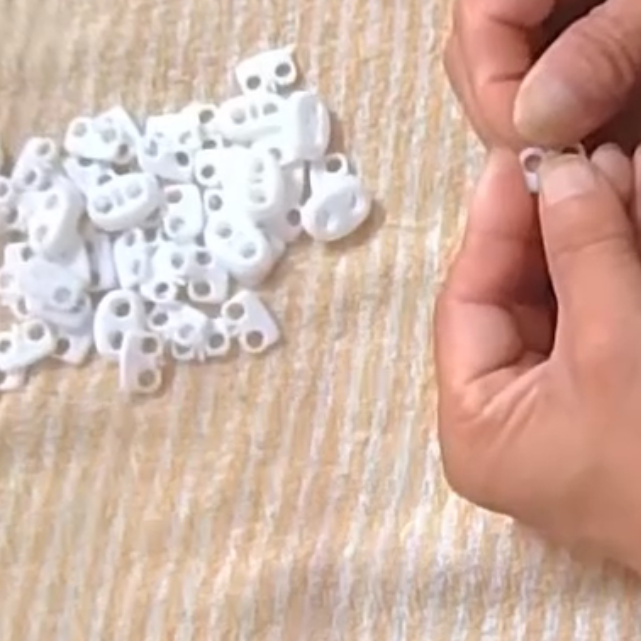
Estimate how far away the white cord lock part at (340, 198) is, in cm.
32.8
